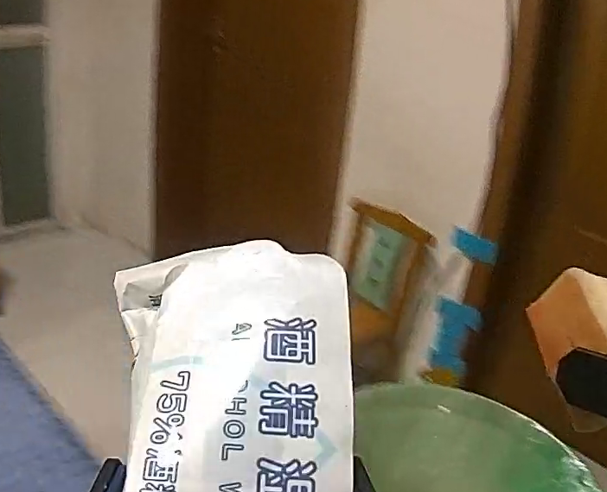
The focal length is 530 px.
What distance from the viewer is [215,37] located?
1919 mm

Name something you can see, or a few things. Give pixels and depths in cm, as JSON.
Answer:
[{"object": "wipes packet", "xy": [233, 463], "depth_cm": 8.2}]

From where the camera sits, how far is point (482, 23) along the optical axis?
43.64 inches

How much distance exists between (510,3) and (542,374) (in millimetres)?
985

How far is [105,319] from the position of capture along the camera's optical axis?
1.710m

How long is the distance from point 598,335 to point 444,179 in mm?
1176

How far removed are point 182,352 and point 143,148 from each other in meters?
2.090

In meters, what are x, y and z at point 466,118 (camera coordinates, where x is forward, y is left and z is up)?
(1.196, -0.388, 0.309)

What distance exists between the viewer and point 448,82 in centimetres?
120.2

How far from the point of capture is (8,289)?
180.8cm

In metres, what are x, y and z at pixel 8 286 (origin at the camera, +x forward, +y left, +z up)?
(1.837, 1.145, -0.126)

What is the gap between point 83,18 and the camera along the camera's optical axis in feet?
6.866

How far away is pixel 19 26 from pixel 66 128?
0.543 meters

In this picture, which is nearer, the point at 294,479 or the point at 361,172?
the point at 294,479

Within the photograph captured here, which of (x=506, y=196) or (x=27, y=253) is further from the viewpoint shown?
(x=27, y=253)

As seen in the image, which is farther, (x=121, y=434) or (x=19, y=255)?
(x=19, y=255)

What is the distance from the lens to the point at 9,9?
1.878 m

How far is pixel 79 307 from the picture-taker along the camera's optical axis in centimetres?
175.6
